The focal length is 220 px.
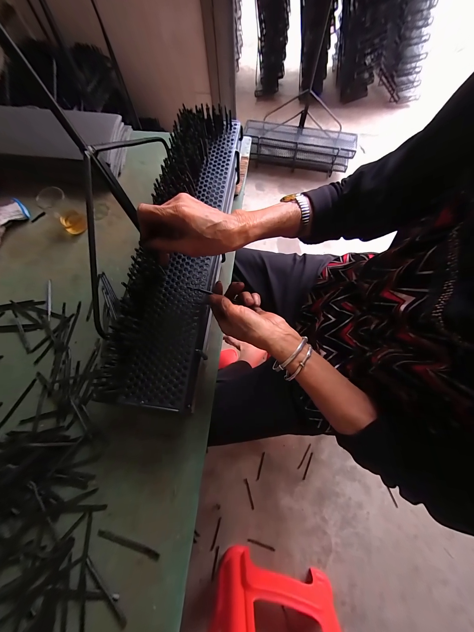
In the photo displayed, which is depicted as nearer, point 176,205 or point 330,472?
point 176,205

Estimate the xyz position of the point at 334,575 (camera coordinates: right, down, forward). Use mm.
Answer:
(337, 900, 761)

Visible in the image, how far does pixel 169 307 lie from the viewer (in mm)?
369

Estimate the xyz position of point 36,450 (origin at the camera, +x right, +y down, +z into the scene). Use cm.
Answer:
(-34.0, 22.8, 37.2)

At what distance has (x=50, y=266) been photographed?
49.6 cm

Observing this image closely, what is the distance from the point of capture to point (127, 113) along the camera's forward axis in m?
1.012

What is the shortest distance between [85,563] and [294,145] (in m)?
1.778

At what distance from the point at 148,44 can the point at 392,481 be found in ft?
6.111

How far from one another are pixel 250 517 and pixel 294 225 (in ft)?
3.365

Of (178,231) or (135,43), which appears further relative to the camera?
(135,43)

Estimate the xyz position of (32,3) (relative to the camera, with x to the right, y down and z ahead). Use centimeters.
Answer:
(-73.5, -112.2, 78.6)

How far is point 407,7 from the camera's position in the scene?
118.1cm

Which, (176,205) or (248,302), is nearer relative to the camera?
(176,205)

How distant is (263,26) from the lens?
1486mm

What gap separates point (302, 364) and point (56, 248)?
0.600 meters

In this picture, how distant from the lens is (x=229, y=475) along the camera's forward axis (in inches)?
34.34

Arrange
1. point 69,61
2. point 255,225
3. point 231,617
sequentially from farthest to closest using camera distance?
1. point 69,61
2. point 231,617
3. point 255,225

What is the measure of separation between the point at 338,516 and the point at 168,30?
92.98 inches

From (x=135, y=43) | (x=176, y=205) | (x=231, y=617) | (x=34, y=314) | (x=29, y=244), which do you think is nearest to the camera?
(x=176, y=205)

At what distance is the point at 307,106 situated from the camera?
130.2cm

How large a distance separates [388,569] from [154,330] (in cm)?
115.5

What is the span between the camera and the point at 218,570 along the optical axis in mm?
773

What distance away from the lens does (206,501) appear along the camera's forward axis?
0.823 m
